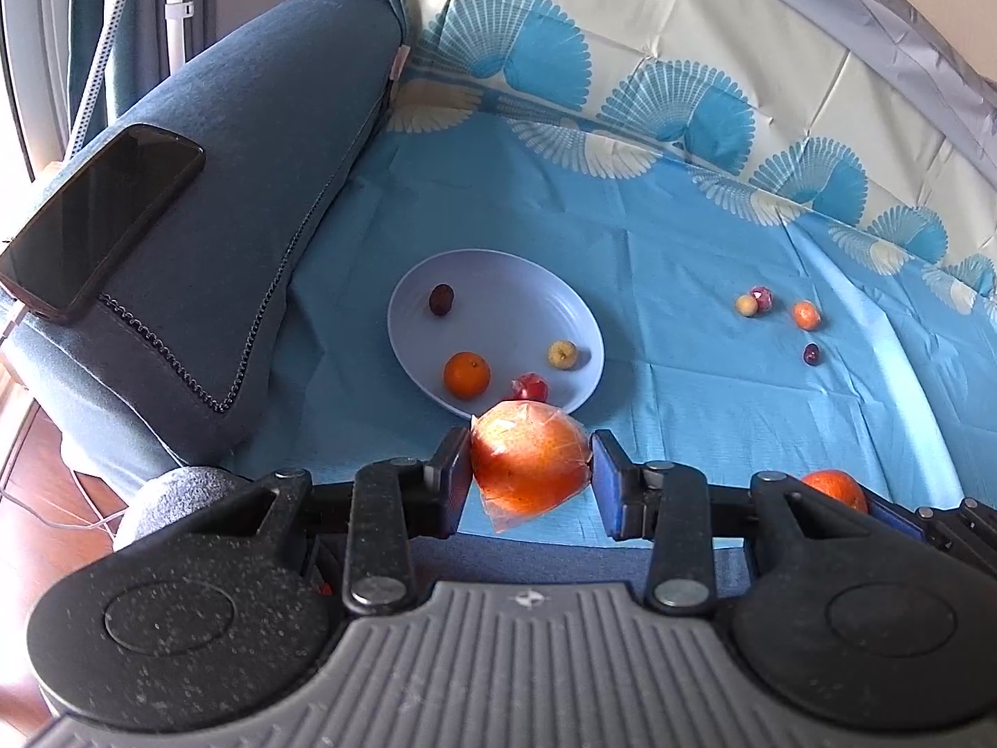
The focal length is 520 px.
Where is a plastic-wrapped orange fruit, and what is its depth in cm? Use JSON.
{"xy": [530, 463], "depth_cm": 12.9}
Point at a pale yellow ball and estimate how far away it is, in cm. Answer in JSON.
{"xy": [746, 306], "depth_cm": 60.5}
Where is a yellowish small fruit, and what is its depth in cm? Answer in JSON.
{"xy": [563, 352], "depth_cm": 46.3}
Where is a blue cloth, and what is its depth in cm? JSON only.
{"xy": [687, 408], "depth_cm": 48.9}
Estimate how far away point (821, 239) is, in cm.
80.6
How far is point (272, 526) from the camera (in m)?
0.072
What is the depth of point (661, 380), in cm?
50.4
